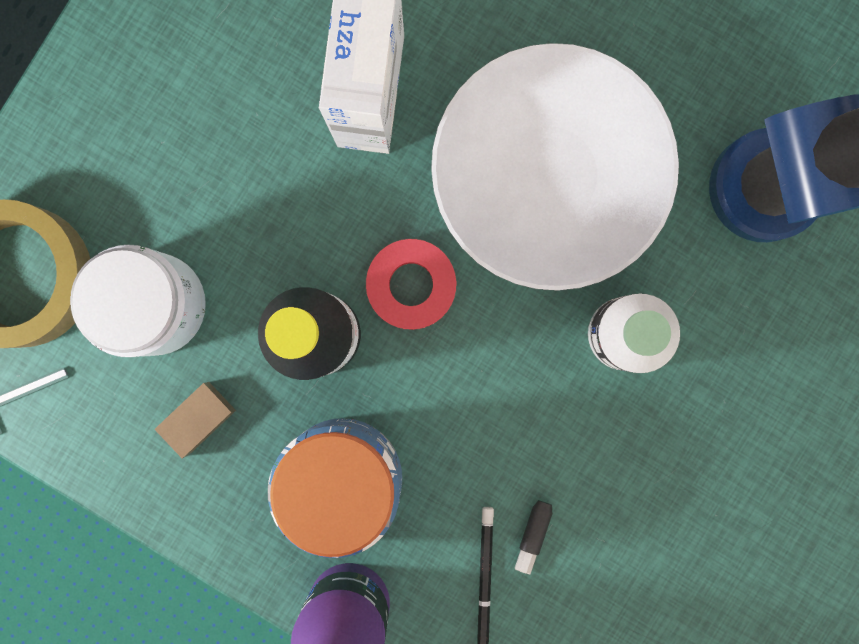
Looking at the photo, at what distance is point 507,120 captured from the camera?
1.078 meters

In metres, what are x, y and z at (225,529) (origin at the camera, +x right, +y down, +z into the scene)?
(-0.150, 0.153, 1.082)

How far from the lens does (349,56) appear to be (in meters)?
0.900

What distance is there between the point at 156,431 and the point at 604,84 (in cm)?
40.7

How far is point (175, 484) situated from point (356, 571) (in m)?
0.151

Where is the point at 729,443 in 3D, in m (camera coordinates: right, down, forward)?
(0.221, 0.090, 1.083)

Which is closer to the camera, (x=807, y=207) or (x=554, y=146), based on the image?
(x=807, y=207)

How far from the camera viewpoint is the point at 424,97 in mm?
1086

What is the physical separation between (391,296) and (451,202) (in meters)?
0.081

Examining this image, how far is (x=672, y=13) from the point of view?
1.087m

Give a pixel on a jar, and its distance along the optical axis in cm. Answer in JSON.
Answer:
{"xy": [336, 488], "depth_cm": 96.0}

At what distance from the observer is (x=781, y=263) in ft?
3.559

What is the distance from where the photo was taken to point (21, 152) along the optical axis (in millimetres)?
1085

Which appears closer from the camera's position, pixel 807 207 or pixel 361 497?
pixel 807 207

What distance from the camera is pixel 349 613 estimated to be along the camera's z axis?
3.039 feet

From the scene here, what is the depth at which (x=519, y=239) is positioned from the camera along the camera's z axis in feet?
3.525

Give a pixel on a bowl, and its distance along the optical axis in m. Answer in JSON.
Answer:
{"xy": [555, 167], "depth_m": 1.081}

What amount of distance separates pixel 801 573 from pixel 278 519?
396mm

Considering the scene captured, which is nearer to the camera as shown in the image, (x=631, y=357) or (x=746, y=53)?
(x=631, y=357)
